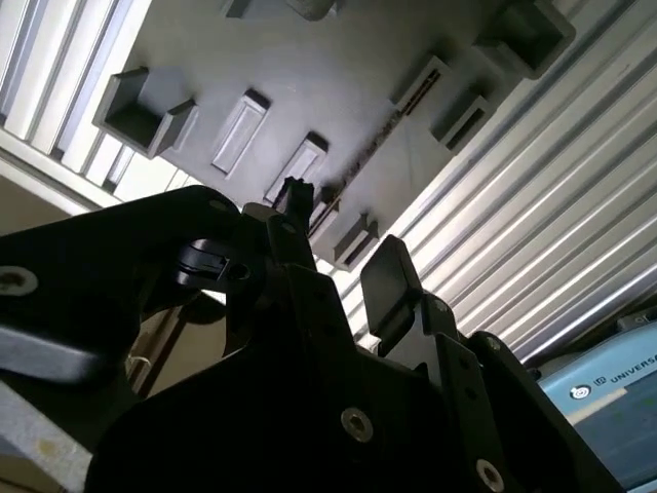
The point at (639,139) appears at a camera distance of 10.8 inches.
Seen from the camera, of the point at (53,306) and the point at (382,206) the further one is the point at (382,206).
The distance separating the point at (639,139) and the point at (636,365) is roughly 7.0 inches.
